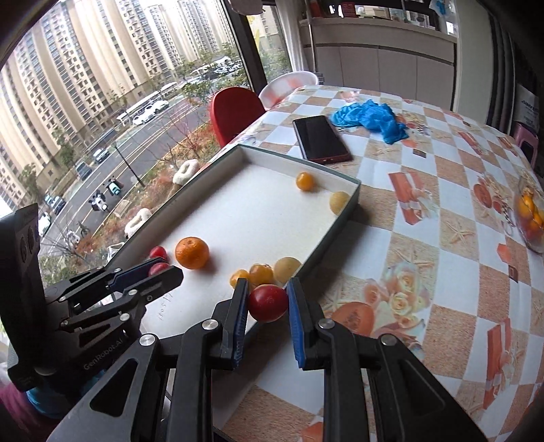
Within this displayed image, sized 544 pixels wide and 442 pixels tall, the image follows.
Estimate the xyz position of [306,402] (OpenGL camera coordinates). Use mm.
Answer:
(34, -142, -130)

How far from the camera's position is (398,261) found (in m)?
0.183

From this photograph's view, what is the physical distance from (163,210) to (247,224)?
0.130 m

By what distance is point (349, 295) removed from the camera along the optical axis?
0.587 feet

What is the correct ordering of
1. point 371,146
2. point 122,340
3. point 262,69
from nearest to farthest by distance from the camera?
point 122,340 → point 371,146 → point 262,69

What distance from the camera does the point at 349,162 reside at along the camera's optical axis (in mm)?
289

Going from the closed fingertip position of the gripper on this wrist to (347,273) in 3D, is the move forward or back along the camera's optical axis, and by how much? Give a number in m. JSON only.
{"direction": "forward", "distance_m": 0.063}

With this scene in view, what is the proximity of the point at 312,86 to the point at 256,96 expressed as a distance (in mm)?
497

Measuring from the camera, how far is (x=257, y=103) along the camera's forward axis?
3.078ft

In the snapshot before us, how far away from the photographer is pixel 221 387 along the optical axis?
5.95 inches

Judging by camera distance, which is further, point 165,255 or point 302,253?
point 165,255

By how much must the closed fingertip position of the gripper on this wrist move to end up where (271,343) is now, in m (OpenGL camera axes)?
(0.003, -0.064, -0.041)

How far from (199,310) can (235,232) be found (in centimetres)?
10.3

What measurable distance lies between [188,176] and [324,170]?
0.813m

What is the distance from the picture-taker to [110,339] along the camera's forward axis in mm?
80

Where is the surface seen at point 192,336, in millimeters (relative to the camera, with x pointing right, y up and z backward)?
(-27, -37, -65)

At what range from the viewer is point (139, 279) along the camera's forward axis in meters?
0.159

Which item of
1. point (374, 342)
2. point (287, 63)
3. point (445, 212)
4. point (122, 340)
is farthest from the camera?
point (287, 63)

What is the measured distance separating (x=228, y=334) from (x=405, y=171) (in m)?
0.310

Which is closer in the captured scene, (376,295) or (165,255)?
(376,295)

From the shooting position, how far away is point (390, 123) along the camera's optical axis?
292 millimetres

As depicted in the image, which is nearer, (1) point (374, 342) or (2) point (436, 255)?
(1) point (374, 342)

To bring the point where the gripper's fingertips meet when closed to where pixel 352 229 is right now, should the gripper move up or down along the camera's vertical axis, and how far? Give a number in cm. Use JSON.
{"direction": "up", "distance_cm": 4.0}

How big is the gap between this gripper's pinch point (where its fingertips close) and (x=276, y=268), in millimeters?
63

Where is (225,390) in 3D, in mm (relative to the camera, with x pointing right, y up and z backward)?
(-38, -145, -149)

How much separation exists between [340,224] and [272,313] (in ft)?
0.459

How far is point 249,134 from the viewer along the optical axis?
0.398 metres
